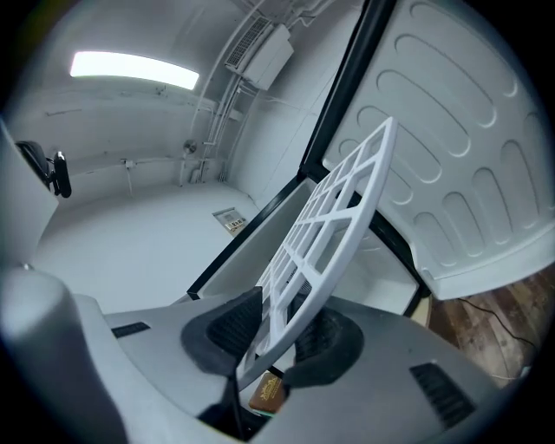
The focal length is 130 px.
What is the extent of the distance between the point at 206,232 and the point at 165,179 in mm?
1186

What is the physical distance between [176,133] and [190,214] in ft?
3.973

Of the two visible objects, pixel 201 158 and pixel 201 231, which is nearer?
pixel 201 231

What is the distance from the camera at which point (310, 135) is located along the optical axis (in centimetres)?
161.3

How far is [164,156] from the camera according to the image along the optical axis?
4.498ft

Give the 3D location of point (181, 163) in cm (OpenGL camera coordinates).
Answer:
(-137.7, 87.1, -158.6)

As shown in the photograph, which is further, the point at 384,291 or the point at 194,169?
the point at 194,169

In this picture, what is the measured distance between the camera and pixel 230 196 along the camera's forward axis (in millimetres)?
2259

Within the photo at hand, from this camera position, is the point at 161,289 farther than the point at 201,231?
No

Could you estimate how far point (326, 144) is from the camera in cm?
19.8

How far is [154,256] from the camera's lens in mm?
965

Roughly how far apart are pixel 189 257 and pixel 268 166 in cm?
174.3

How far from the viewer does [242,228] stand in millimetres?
1862

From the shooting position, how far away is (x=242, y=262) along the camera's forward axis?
0.318 meters

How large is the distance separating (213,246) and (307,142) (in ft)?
6.045

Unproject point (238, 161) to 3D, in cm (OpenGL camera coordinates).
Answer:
(-69.0, 115.0, -229.0)

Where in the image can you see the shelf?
(334, 218)

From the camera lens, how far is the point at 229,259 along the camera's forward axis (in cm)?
26.6
